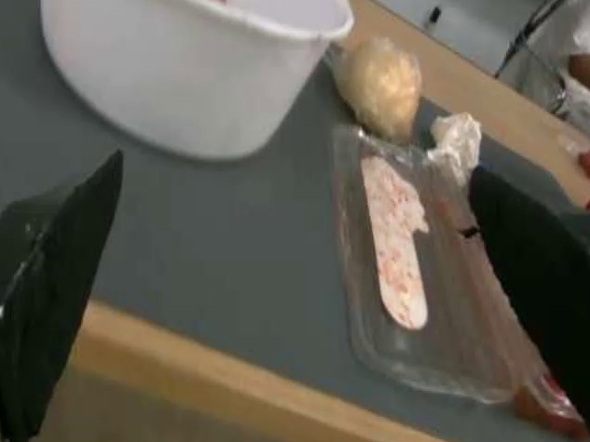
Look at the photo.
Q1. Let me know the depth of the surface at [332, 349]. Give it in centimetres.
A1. Roughly 26.6 centimetres from the viewpoint.

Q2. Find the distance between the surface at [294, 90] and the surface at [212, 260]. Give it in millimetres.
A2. 107 millimetres or so.

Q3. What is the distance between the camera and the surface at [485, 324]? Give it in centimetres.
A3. I'd say 35.3 centimetres.

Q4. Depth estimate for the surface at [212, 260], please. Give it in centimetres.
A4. That's 25.8 centimetres.

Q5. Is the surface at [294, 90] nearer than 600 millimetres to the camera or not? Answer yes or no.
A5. Yes

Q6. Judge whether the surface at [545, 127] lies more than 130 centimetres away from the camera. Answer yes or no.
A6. No

